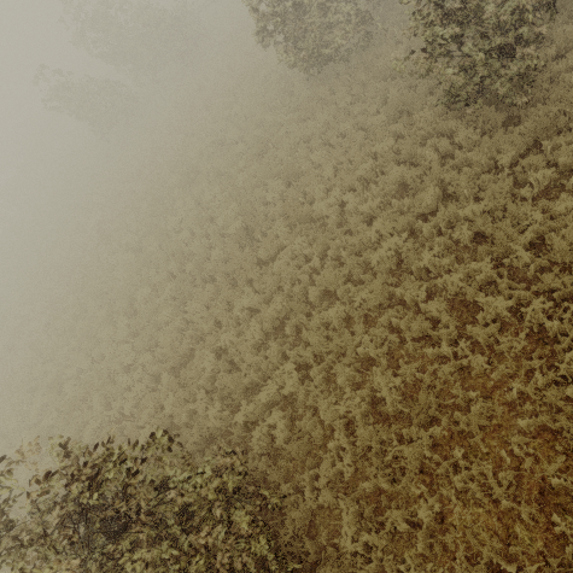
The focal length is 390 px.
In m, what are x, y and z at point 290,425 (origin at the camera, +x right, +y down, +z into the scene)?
(0.10, 2.98, 8.53)

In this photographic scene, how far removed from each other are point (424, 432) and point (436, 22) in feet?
26.6

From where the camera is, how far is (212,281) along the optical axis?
42.2ft

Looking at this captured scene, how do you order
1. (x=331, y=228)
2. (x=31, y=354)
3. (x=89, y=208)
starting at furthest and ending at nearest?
(x=89, y=208) > (x=31, y=354) > (x=331, y=228)

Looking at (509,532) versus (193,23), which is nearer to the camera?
(509,532)

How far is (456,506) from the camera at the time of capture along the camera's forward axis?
20.3 ft

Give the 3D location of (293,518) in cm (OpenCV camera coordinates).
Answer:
(15, 409, 707)

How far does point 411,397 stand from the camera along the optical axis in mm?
7383

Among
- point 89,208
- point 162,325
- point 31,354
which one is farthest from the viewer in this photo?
point 89,208

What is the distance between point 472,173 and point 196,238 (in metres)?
9.57

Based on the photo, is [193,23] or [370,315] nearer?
[370,315]

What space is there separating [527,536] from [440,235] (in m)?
5.72

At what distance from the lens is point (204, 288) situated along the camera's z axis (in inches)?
501

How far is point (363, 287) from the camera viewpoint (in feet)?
29.7

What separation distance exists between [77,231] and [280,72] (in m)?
13.9

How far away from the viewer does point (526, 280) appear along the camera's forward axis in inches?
283

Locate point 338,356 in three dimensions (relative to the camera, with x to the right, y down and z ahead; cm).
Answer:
(119, 156, 875)

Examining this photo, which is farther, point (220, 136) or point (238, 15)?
point (238, 15)

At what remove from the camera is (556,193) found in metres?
7.66

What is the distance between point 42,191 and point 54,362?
20796 mm

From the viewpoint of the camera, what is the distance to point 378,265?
9310 mm

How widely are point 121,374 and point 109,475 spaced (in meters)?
8.21

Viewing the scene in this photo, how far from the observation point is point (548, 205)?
7.64 m
